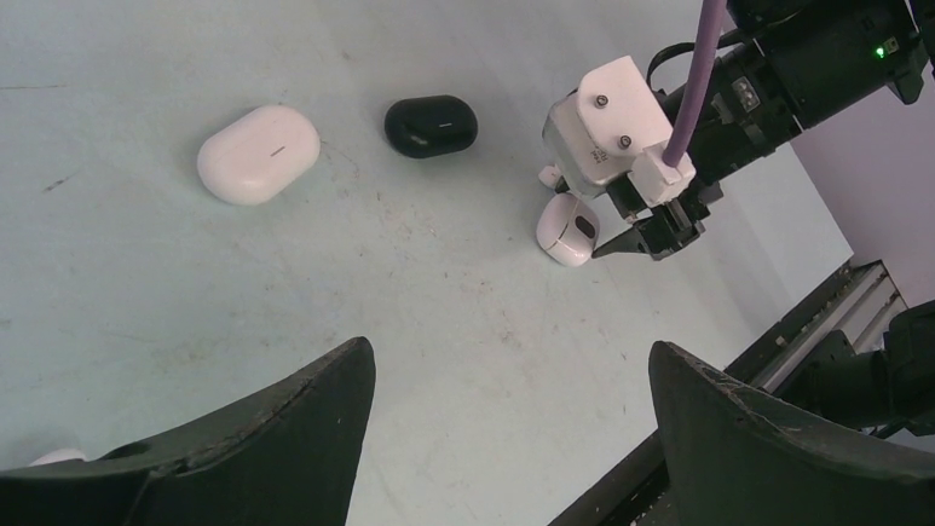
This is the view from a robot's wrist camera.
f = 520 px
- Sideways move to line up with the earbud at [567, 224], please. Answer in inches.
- right by 1.5 inches
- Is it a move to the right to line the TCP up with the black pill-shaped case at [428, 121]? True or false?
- false
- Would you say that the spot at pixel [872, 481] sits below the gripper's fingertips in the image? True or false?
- true
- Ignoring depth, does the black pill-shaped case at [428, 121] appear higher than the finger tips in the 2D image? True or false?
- true
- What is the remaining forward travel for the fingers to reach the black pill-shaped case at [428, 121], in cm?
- roughly 21.1 centimeters
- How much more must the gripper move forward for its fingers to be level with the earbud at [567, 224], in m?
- roughly 0.188 meters
